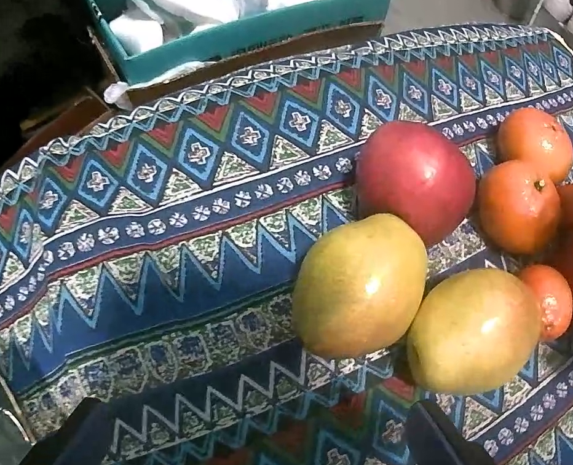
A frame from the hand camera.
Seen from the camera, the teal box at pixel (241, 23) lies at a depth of 13.8 in.
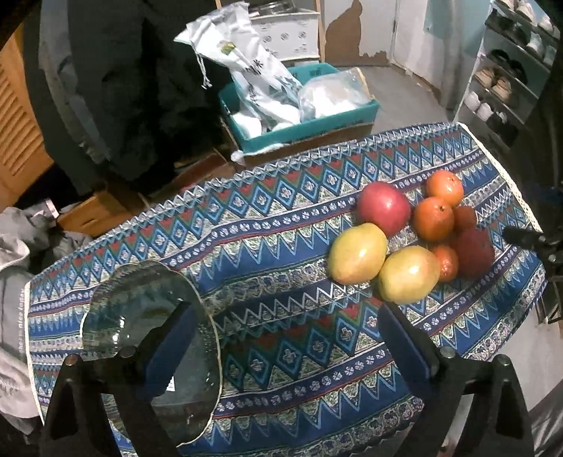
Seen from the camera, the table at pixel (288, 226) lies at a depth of 12.1 in.
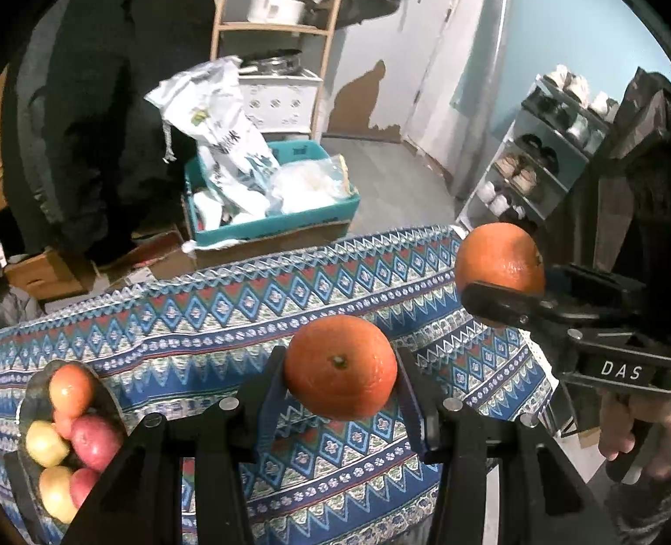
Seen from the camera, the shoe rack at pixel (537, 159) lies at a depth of 30.5 in.
